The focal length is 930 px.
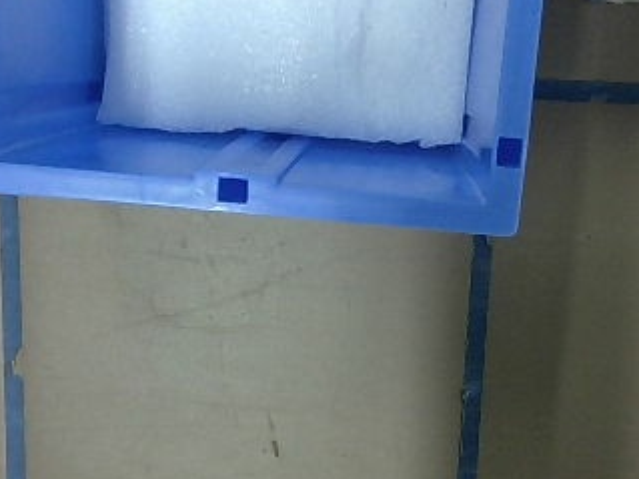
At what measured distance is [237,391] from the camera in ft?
1.592

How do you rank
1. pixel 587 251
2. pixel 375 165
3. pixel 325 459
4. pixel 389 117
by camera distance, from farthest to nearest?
1. pixel 325 459
2. pixel 587 251
3. pixel 389 117
4. pixel 375 165

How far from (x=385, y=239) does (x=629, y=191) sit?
0.123 metres

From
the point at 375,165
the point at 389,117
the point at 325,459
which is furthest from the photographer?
the point at 325,459

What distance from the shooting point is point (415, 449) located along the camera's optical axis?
485mm

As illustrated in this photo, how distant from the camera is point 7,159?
0.335 meters

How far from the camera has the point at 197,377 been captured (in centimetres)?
48.5

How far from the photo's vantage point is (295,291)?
1.551ft

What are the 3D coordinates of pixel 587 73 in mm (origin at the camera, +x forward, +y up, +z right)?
(442, 80, 130)

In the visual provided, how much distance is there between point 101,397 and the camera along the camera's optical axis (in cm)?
49.1

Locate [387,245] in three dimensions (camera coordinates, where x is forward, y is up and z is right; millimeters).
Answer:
(465, -3, 34)

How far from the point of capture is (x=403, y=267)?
1.531 ft

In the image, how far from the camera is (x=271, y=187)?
32.1 cm

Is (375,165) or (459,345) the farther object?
(459,345)

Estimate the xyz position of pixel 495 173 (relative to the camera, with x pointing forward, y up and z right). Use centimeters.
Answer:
(31.7, 2.3, 6.1)

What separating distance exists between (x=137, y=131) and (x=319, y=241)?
105 millimetres

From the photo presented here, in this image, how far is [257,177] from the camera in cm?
32.6

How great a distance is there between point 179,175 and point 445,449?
0.762ft

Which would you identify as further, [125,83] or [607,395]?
[607,395]

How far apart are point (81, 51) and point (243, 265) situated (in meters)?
0.130

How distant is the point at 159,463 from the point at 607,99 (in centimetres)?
29.6

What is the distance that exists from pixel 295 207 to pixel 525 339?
0.646 ft

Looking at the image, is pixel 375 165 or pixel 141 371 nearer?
pixel 375 165
